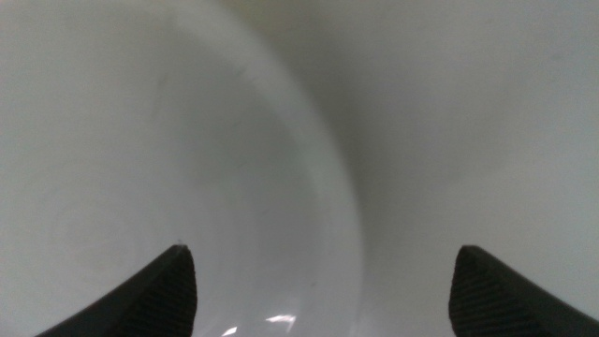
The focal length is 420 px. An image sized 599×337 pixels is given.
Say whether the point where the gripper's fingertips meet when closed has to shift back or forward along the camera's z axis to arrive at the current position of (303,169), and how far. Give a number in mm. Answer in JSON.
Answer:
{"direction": "forward", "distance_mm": 34}

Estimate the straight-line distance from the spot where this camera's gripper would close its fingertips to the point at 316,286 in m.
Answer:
0.056

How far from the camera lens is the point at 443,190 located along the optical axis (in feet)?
0.511

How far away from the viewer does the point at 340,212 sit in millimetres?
157

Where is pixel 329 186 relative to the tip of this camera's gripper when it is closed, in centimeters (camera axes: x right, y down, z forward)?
(0.4, -2.5, 3.5)

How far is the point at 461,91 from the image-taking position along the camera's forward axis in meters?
0.142

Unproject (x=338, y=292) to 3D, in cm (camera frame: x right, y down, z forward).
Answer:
(1.6, 5.1, 17.2)

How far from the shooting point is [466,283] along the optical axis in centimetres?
10.8

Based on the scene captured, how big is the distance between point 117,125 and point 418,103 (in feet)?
0.343

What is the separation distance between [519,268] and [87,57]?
0.174 metres

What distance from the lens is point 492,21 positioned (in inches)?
5.27

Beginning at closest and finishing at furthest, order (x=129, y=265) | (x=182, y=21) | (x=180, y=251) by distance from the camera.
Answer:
1. (x=180, y=251)
2. (x=182, y=21)
3. (x=129, y=265)

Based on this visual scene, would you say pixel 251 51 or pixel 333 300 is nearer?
pixel 251 51

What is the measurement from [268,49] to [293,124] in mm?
26

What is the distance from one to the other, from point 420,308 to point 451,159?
6.6 cm

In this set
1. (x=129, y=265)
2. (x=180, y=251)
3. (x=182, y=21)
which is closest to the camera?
(x=180, y=251)

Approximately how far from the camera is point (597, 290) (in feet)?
0.547

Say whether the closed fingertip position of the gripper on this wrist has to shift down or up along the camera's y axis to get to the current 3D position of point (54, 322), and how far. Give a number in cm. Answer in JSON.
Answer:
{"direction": "down", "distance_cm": 3.3}

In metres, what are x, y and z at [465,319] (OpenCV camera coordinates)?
(0.043, 0.039, 0.109)

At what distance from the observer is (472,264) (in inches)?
4.15

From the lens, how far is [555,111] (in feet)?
0.469

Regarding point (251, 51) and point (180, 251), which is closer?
point (180, 251)

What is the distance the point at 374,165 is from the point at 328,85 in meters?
0.034

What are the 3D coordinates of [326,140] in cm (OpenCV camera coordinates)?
(0.9, -0.9, 14.7)

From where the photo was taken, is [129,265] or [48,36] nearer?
[48,36]

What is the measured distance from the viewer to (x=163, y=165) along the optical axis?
153 mm
